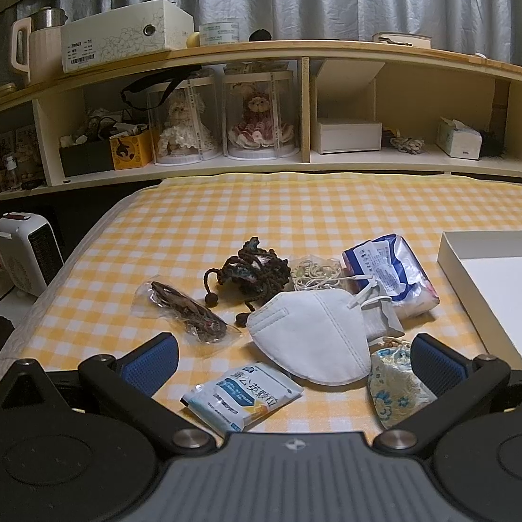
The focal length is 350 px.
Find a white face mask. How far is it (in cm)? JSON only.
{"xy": [312, 334], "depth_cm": 34.9}
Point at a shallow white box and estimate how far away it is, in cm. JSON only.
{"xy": [154, 26], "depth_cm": 56.7}
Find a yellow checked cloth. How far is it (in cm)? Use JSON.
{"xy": [181, 227], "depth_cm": 57.9}
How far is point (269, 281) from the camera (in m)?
0.430
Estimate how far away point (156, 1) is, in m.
0.538
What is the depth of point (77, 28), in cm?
53.9
